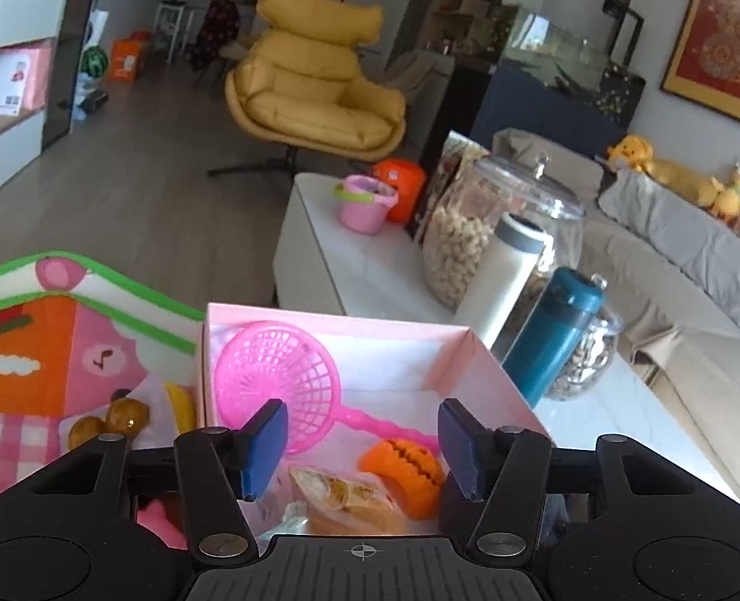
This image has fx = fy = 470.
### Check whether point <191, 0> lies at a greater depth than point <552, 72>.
yes

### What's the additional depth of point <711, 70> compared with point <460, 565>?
Around 1.74 m, I think.

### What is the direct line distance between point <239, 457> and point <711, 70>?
~2.81 m

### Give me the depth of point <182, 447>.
I'd say 0.09 m.

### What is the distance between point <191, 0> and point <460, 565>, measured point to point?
About 6.24 m apart.

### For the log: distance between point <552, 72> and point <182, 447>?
Just about 2.59 m.

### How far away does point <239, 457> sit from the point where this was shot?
The depth is 0.09 m.

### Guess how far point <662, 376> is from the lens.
Its depth is about 1.21 m.

